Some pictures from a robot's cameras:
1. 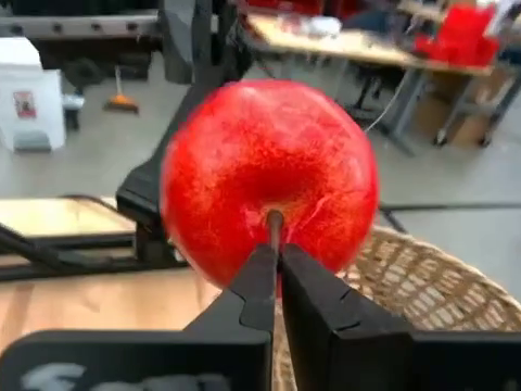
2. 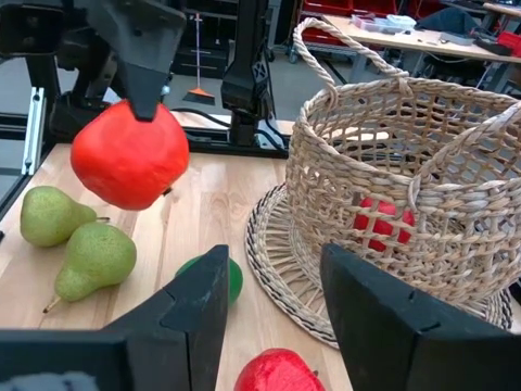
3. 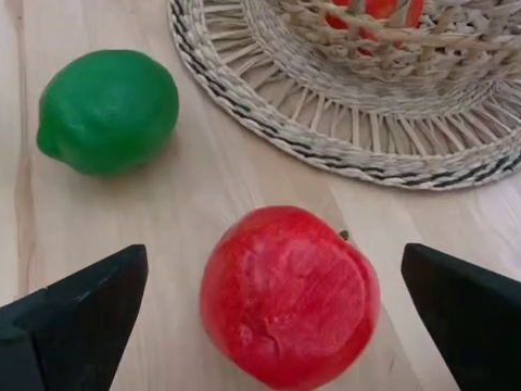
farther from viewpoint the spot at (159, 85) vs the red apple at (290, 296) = the spot at (159, 85)
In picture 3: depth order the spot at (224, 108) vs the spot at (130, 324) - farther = the spot at (224, 108)
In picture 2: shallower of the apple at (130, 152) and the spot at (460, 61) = the apple at (130, 152)
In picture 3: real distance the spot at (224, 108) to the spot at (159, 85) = 0.07 m
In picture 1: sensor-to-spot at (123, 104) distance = 2.54 m
